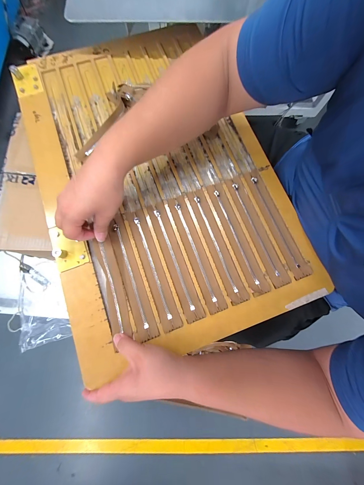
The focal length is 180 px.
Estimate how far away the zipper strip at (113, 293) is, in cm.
31.7
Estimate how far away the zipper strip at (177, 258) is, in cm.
33.2
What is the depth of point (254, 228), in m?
0.344
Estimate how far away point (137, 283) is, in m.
0.323
